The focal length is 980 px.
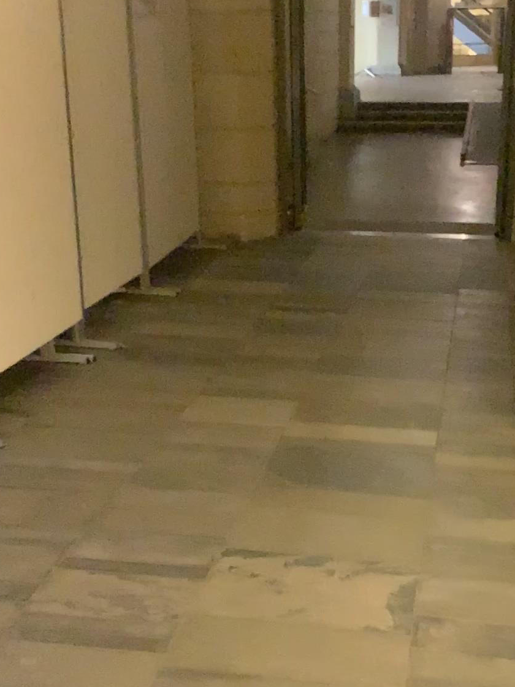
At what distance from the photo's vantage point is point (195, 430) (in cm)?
382

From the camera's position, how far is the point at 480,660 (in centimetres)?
240

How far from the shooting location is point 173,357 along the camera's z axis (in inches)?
183

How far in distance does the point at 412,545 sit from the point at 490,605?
37cm

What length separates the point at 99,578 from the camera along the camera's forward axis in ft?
9.27

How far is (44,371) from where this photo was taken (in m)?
4.50

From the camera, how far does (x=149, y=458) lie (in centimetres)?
359

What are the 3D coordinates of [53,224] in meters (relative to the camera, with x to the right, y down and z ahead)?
(-0.94, -0.55, 4.56)

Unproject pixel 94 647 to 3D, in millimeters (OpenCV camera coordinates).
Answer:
(-409, 766, 2517)

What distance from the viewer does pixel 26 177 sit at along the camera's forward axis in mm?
4245

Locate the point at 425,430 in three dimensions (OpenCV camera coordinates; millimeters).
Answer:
(653, 339, 3764)

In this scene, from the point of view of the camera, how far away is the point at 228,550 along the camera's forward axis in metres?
2.95

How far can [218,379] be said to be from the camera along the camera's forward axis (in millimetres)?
4351
